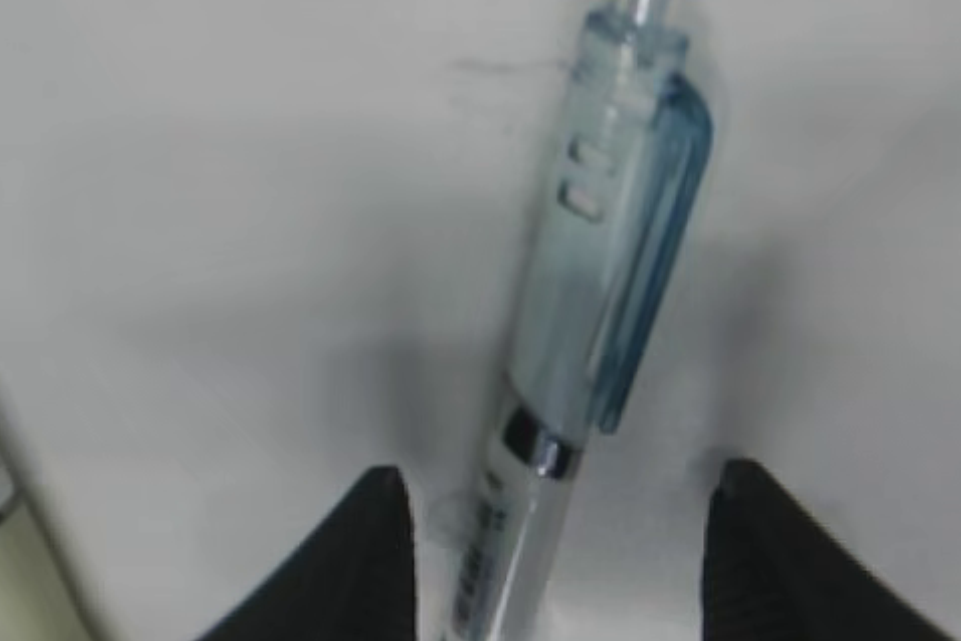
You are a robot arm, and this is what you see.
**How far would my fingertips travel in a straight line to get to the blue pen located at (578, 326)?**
25 mm.

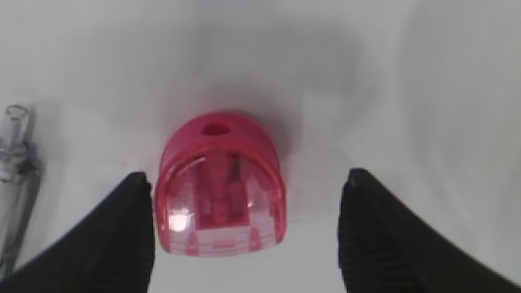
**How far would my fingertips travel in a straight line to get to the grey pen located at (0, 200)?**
72 mm.

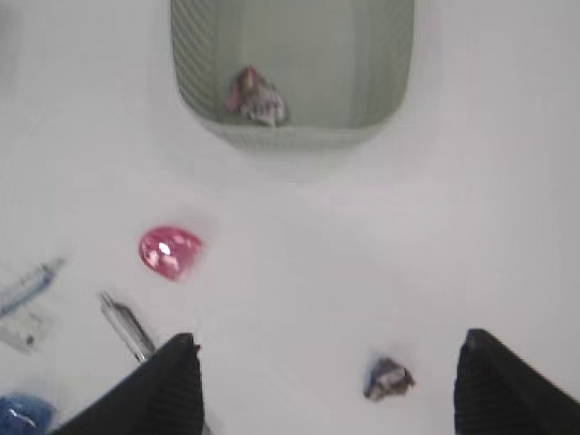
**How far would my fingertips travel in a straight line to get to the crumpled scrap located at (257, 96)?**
323 mm.

